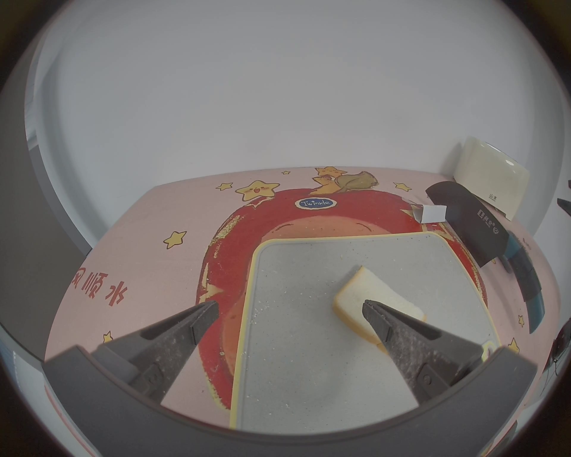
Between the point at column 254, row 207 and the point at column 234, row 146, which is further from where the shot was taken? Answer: the point at column 234, row 146
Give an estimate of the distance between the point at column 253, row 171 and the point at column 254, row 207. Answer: 15.6 centimeters
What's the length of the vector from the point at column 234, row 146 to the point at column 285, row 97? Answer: 15.9 centimeters
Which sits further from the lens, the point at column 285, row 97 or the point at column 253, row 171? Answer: the point at column 253, row 171
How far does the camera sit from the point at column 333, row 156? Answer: 35.5 centimeters
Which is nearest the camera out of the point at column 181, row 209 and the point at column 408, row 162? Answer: the point at column 181, row 209
